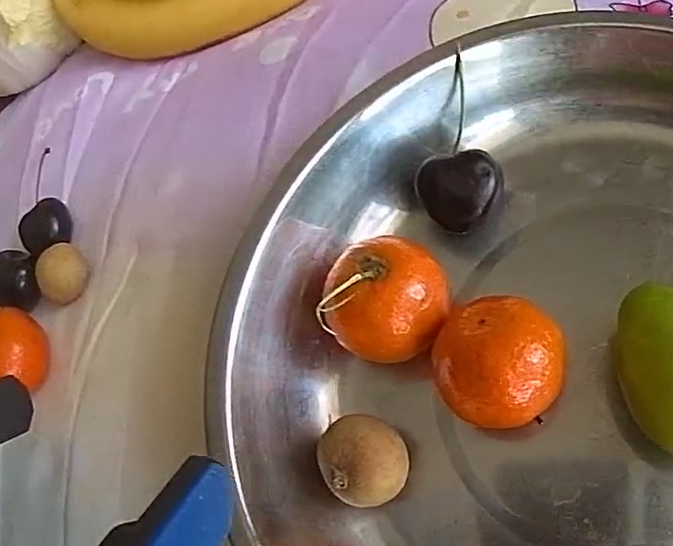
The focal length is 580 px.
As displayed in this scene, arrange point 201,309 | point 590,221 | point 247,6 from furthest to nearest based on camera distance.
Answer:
1. point 247,6
2. point 201,309
3. point 590,221

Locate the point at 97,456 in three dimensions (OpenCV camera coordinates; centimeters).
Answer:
(-9.8, 6.9, 20.9)

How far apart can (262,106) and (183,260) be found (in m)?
0.073

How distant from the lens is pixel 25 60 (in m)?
0.302

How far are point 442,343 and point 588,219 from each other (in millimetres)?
71

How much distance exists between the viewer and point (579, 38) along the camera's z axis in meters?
0.174

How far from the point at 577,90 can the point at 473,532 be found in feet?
0.497

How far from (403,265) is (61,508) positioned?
171mm

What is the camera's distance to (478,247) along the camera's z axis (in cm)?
18.9

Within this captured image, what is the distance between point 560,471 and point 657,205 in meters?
0.094

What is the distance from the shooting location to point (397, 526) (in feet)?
0.536

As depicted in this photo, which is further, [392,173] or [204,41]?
[204,41]

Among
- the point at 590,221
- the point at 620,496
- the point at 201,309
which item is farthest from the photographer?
the point at 201,309

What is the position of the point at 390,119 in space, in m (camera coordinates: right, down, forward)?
(0.017, -0.051, 0.189)

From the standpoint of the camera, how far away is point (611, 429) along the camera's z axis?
153 mm

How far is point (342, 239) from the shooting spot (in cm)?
19.5

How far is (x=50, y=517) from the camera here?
0.206 metres

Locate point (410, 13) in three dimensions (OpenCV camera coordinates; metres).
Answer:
(0.028, -0.113, 0.235)

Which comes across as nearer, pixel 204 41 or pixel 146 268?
pixel 146 268

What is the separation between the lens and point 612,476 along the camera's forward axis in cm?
14.7

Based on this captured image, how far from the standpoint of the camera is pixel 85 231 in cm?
25.8

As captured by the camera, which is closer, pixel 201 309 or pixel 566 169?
pixel 566 169

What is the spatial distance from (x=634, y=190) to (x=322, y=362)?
120 mm
